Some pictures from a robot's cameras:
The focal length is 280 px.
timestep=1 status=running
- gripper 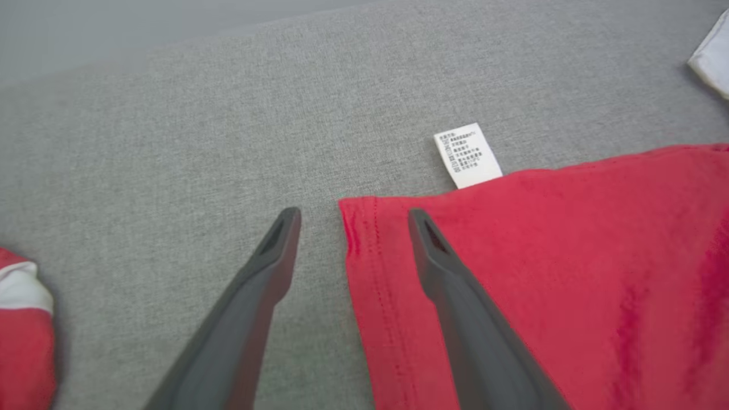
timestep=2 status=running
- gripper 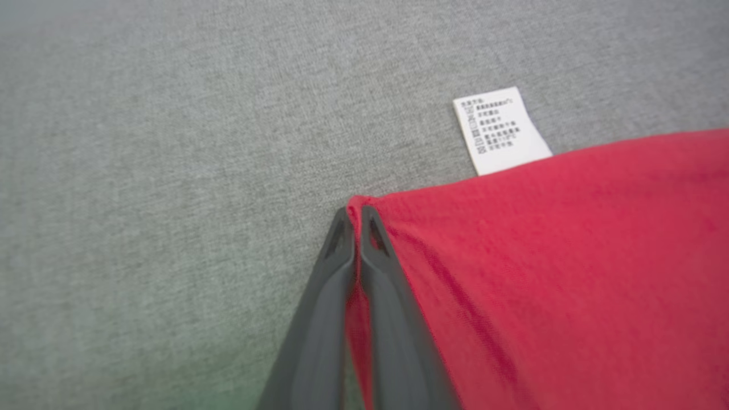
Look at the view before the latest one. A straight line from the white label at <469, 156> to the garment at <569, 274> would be 2.9 inches long.
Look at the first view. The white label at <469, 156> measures 1.0 inches across.
